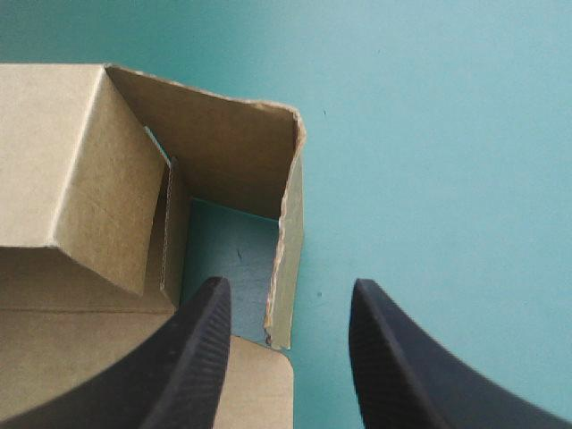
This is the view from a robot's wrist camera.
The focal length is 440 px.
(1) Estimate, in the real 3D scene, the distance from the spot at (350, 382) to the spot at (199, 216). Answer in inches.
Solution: 7.2 in
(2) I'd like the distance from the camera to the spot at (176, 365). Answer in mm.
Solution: 76 mm
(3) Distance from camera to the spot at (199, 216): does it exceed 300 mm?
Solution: yes
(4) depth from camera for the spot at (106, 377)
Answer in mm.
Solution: 73 mm
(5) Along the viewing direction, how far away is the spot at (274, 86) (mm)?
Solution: 437 mm
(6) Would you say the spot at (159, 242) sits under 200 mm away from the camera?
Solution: no
